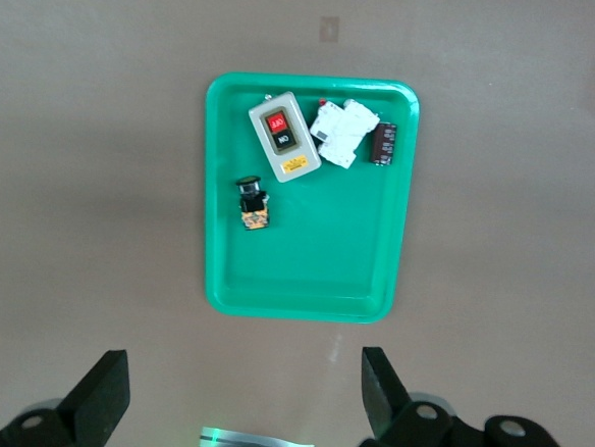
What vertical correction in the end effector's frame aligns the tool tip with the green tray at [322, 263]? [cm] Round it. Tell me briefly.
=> Shift 6 centimetres down.
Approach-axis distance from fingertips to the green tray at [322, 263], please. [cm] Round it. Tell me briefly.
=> Roughly 40 centimetres.
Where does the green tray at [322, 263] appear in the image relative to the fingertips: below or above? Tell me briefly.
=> The green tray at [322, 263] appears above the fingertips in the image.
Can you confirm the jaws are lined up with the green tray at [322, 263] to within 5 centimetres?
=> No
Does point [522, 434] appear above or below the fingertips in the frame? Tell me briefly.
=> Point [522, 434] appears below the fingertips in the frame.
